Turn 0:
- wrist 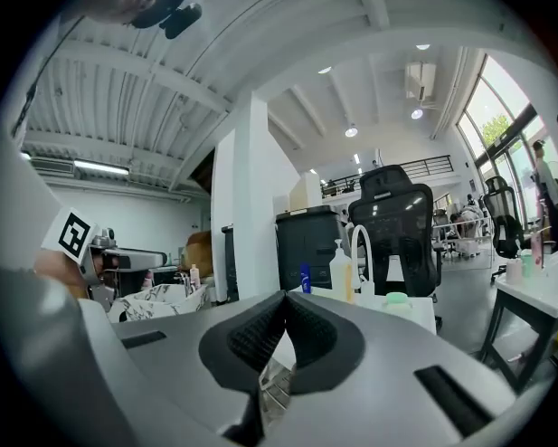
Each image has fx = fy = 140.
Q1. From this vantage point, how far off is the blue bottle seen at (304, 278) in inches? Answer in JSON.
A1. {"result_in": 29.4}

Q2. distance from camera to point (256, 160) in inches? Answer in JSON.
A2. {"result_in": 40.2}

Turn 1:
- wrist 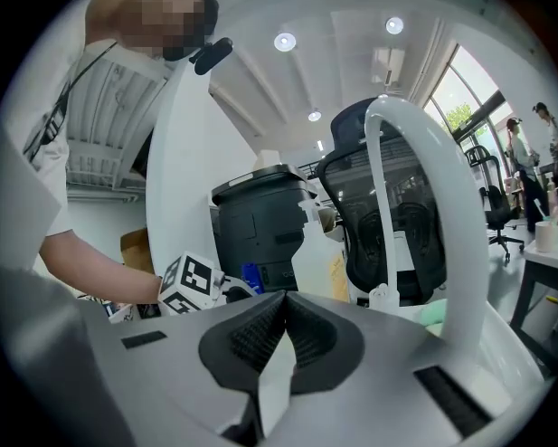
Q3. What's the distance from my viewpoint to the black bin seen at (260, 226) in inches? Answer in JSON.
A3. {"result_in": 25.3}

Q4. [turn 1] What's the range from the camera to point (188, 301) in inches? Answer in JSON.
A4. {"result_in": 5.9}

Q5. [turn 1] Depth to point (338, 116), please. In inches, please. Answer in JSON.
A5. {"result_in": 17.9}

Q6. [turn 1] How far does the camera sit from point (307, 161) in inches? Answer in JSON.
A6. {"result_in": 254.4}

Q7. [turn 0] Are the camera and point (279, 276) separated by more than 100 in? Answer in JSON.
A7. {"result": false}

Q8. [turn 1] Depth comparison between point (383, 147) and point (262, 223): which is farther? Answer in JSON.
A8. {"result": "point (262, 223)"}

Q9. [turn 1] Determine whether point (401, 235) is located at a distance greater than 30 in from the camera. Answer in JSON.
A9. {"result": false}

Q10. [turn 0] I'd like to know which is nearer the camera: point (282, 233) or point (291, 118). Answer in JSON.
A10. {"result": "point (282, 233)"}

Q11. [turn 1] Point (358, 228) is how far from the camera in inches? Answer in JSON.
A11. {"result_in": 22.3}

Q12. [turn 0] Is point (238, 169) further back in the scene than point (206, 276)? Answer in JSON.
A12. {"result": false}

